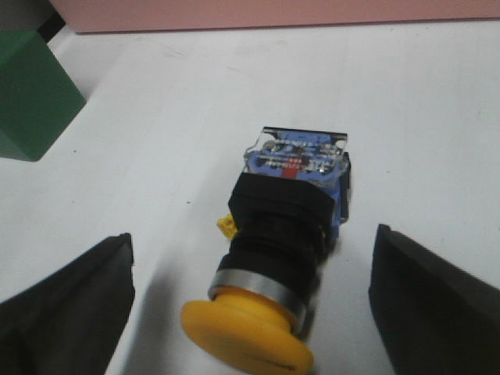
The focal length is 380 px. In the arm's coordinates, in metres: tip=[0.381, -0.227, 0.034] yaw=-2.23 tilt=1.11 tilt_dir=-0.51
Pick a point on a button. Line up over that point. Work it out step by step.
Button: at (273, 258)
Where the gripper would land: (249, 281)
Error right in the image ≈ 0.010 m
Error up in the image ≈ 0.000 m
Image right, in the arm's axes = (cos(yaw), sin(yaw)) = (cos(-2.23), sin(-2.23)) = (-0.612, -0.790)
Image up, in the arm's axes = (-sin(yaw), cos(yaw)) = (0.790, -0.612)
Move = error right × image right + error up × image up = 0.010 × (-0.612, -0.790) + 0.000 × (0.790, -0.612) = (-0.006, -0.008) m
New position = tip + move = (0.381, -0.227) + (-0.006, -0.008) = (0.375, -0.235) m
Distance to move = √((-0.006)² + (-0.008)²) = 0.010 m
Already lined up (within 0.02 m)? 0.010 < 0.02, so yes
